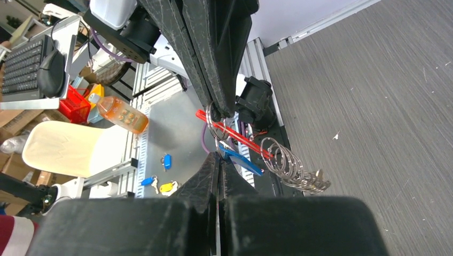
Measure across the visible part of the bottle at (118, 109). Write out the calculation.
Actual size: about 7.8 cm
Edges: (111, 122), (123, 101)
Size in pixels = sqrt((123 - 111)^2 + (122 - 101)^2) = 24 px
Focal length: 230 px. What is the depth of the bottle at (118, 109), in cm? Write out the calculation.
Distance from the camera = focal length * actual size / size in pixels = 230 * 7.8 / 24 = 74.8 cm
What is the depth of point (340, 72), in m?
0.552
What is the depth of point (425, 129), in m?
0.417
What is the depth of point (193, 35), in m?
0.120
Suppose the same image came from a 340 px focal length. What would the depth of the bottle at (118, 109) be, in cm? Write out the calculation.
Distance from the camera = focal length * actual size / size in pixels = 340 * 7.8 / 24 = 110.5 cm
